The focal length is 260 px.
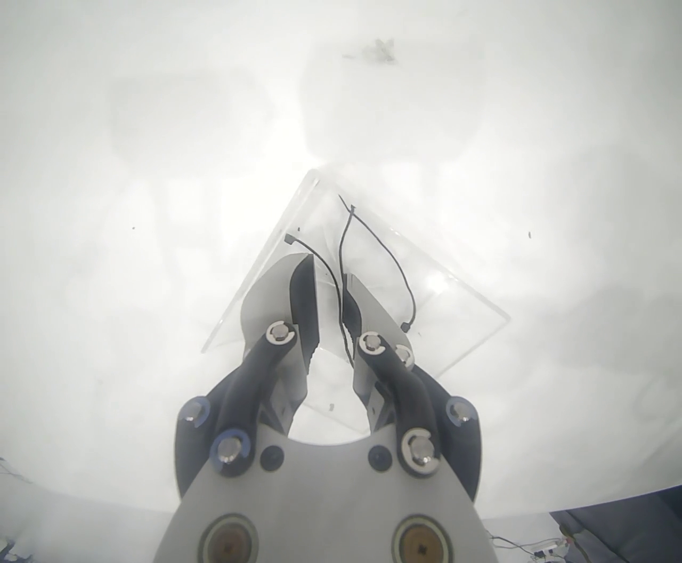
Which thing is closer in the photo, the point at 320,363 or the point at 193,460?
the point at 193,460

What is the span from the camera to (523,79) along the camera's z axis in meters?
0.095

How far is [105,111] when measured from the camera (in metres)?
0.109

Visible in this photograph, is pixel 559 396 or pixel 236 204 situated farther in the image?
pixel 559 396

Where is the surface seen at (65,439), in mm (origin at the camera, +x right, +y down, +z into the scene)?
(-280, 167, 243)

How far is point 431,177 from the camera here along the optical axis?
115 millimetres

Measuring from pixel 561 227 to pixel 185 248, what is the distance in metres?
0.195

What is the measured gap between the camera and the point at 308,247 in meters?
0.133

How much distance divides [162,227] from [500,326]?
0.198m

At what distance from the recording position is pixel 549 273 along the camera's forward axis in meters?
0.132

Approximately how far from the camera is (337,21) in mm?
91

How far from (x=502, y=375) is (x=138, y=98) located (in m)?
0.253

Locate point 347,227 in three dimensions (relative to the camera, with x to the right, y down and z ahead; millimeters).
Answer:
(8, -27, 127)

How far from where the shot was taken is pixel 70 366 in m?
0.189

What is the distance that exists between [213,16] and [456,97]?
0.102 m

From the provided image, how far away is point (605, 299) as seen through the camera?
0.137 meters

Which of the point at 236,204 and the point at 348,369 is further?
the point at 348,369

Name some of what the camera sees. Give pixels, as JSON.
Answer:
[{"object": "clear plate", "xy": [463, 309]}]
